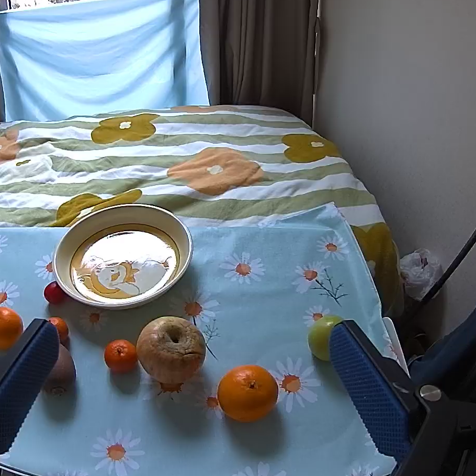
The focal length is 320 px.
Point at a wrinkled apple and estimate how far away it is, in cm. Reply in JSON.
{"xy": [171, 350], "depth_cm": 29.7}
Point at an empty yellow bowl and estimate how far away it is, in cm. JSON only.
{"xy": [65, 241], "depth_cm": 46.1}
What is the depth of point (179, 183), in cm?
92.6
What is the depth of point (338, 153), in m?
1.030
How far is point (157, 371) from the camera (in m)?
0.296
